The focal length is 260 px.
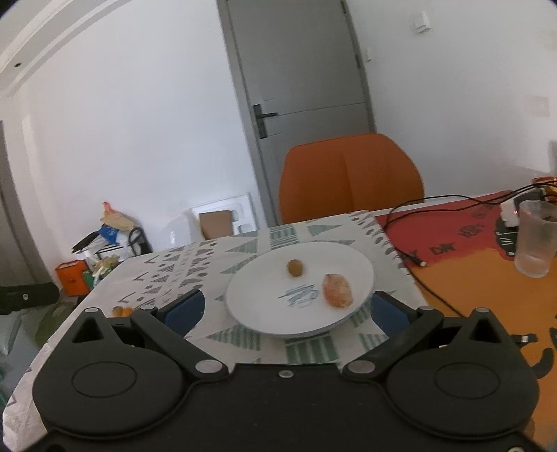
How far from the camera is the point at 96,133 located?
1.595 m

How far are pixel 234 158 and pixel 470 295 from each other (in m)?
1.683

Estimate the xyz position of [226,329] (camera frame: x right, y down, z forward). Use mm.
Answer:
(-82, 135, 335)

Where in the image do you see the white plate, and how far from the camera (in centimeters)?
(254,306), 35.9 centimeters

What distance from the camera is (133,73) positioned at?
4.742ft

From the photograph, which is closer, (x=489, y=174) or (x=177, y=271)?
(x=177, y=271)

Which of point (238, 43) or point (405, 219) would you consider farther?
point (238, 43)

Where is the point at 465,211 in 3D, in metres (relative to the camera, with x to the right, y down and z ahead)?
(0.418, -0.044, 0.501)

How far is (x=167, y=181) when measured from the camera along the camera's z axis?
1781mm

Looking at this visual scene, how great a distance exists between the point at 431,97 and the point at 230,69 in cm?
126.9

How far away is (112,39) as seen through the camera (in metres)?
1.291

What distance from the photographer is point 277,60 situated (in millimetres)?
1475

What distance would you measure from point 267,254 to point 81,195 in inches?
89.06

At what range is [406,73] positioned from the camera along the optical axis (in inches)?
39.91

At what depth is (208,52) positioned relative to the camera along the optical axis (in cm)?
143.3

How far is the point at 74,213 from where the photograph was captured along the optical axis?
72.23 inches

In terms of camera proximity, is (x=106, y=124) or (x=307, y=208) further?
(x=106, y=124)

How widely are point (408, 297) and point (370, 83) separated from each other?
1.657 meters
